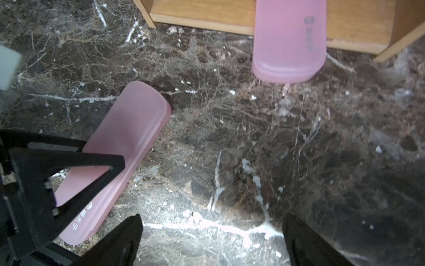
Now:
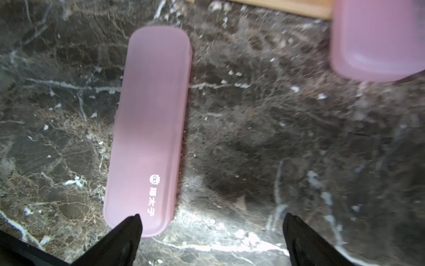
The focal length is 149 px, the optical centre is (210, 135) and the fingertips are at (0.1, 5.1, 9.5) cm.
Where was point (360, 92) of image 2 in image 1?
[284, 92]
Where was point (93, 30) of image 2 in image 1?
[80, 54]
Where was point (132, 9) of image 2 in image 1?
[109, 36]
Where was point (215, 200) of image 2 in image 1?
[167, 186]
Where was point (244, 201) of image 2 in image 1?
[190, 185]
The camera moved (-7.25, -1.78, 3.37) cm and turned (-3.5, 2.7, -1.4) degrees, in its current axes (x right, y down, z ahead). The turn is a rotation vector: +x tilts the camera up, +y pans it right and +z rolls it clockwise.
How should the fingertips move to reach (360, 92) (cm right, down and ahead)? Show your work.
Same point in image 1: (284, 92)
Lens distortion: small
Without the rotation = (284, 92) rotated by (3.5, -2.7, 1.4) degrees = (278, 85)
Disparity in x = 278 - 360 = -82 px
Pixels from centre = 278 - 210 = 68 px
Depth = (focal length * move right - pixels from centre * move ahead) / disparity = (149 * (-7.25) - 68 * 3.37) / (-82) = (-1080.25 - 229.16) / (-82) = -1309.41 / (-82) = 16.0 cm
Right of the camera ≈ 16.2 cm
Down from the camera ≈ -4.3 cm
From the fingertips = (right, down, depth) - fingertips = (16.2, -4.3, 16.0) - (0.1, 5.1, 9.5) = (16.1, -9.4, 6.5) cm
Is that point where the fingertips would close? no
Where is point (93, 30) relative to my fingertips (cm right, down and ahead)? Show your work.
Same point in image 1: (80, 54)
Lens distortion: small
Without the rotation = (80, 54) rotated by (3.5, -2.7, 1.4) degrees = (64, 34)
Disparity in x = 64 - 93 = -29 px
Pixels from centre = 64 - 210 = -146 px
Depth = (focal length * move right - pixels from centre * move ahead) / disparity = (149 * (-7.25) - (-146) * 3.37) / (-29) = (-1080.25 - (-492.02)) / (-29) = -588.23 / (-29) = 20.3 cm
Right of the camera ≈ -15.9 cm
Down from the camera ≈ -13.3 cm
From the fingertips = (right, down, depth) - fingertips = (-15.9, -13.3, 20.3) - (0.1, 5.1, 9.5) = (-16.0, -18.4, 10.8) cm
Is that point where the fingertips would close? no
